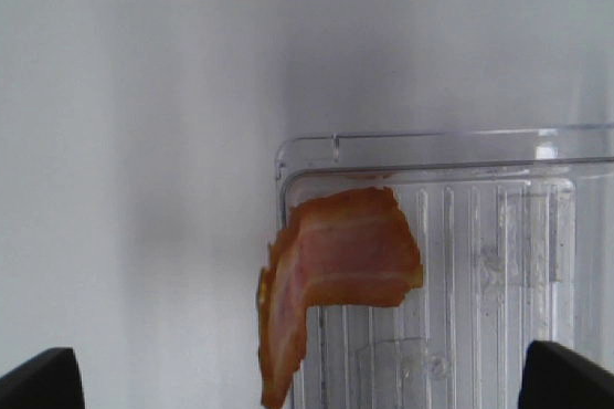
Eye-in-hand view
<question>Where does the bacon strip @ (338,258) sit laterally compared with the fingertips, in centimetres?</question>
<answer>1.7 centimetres to the right, approximately.</answer>
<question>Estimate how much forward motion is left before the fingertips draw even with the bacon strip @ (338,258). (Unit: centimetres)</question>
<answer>It's 10.6 centimetres.</answer>
